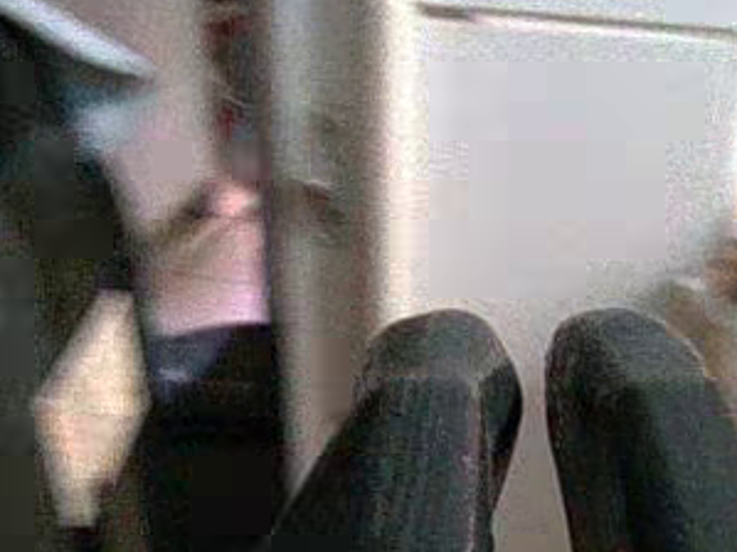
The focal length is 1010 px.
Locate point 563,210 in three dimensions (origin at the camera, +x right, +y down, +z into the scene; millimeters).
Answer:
(79, -26, 397)

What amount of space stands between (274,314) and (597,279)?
0.174 metres

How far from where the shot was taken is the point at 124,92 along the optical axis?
1.222 feet

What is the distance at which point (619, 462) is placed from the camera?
72mm

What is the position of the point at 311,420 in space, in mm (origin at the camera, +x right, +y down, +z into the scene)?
(-28, 74, 518)

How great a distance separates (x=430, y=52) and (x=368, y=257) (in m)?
0.096

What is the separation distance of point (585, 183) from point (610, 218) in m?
0.018

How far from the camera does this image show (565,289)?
0.412 metres

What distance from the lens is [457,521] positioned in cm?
6.6

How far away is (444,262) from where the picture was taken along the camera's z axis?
41.7cm

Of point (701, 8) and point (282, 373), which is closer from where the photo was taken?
point (701, 8)

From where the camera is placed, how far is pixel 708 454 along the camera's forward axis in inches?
2.67

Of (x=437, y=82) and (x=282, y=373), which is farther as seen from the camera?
(x=282, y=373)

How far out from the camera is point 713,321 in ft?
1.283

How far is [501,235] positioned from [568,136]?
0.166 ft

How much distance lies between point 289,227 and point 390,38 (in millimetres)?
127

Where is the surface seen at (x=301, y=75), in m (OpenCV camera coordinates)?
(-0.027, -0.083, 0.413)

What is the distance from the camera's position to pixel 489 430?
3.28 inches

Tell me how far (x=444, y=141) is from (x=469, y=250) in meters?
0.050

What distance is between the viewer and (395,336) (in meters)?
0.097
